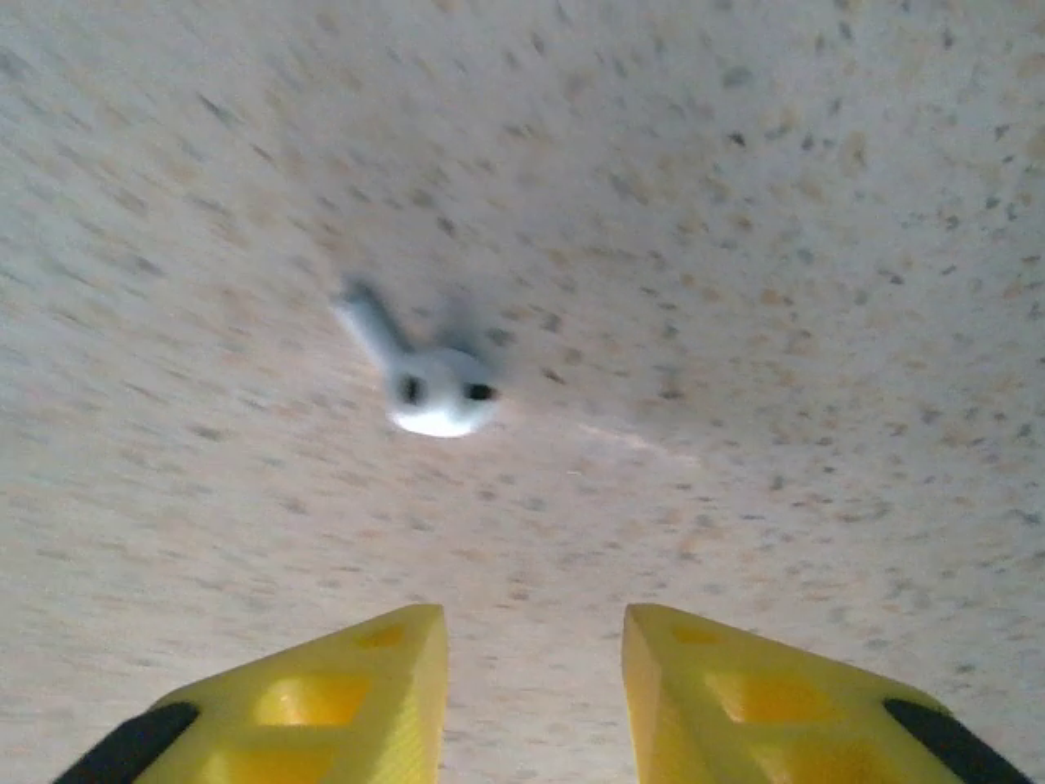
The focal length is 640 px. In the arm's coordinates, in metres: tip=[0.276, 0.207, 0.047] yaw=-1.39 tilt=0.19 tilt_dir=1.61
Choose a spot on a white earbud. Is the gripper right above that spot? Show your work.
White earbud: at (441, 392)
Spot straight below the gripper: (567, 495)
Error right in the picture ≈ -0.021 m
Error up in the picture ≈ 0.025 m
Picture right, in the arm's axes = (cos(yaw), sin(yaw)) = (cos(-1.39), sin(-1.39)) = (0.180, -0.984)
Picture up, in the arm's axes = (-sin(yaw), cos(yaw)) = (0.984, 0.180)
Move = error right * picture right + error up * picture up = -0.021 * (0.180, -0.984) + 0.025 * (0.984, 0.180) = (0.021, 0.025) m
Goal = tip + move = (0.276, 0.207) + (0.021, 0.025) = (0.297, 0.232) m
Length of the move = sqrt(0.021^2 + 0.025^2) = 0.033 m
Lined up (within 0.02 m)? 0.033 >= 0.02, so no
